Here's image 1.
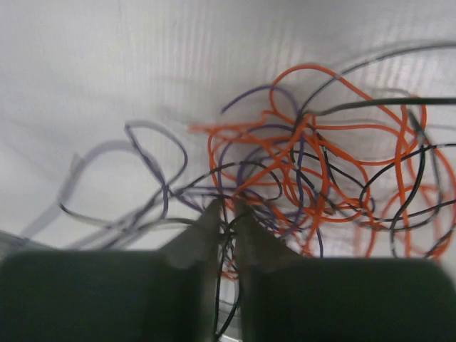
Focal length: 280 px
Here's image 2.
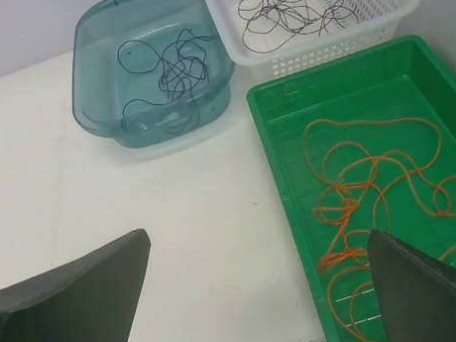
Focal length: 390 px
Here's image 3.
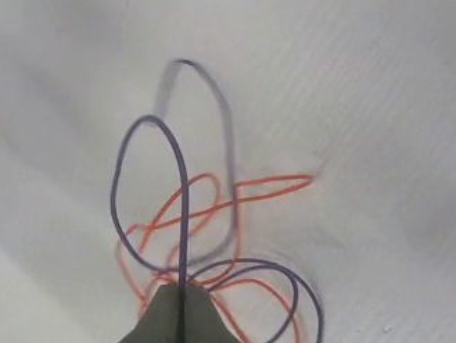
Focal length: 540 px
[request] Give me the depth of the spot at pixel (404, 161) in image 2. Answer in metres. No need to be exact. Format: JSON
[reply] {"estimate_m": 0.47}
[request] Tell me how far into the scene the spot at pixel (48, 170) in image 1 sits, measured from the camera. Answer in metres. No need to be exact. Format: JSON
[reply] {"estimate_m": 0.22}
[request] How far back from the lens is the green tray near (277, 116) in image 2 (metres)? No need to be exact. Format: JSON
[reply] {"estimate_m": 0.57}
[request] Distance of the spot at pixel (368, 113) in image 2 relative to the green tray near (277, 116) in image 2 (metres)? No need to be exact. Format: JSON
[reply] {"estimate_m": 0.13}
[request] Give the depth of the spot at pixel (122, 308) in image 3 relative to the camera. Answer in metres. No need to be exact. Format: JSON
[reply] {"estimate_m": 0.29}
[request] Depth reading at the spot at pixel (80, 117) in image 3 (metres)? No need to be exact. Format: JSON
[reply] {"estimate_m": 0.30}
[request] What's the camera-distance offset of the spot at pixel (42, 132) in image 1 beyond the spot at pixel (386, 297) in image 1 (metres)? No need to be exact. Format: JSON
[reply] {"estimate_m": 0.18}
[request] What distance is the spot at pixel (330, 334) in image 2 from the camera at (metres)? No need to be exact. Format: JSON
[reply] {"estimate_m": 0.33}
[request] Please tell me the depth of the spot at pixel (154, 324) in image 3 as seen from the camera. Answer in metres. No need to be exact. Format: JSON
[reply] {"estimate_m": 0.11}
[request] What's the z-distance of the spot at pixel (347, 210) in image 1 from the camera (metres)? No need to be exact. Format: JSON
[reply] {"estimate_m": 0.17}
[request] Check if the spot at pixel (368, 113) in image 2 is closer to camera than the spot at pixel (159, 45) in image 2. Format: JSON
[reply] {"estimate": true}
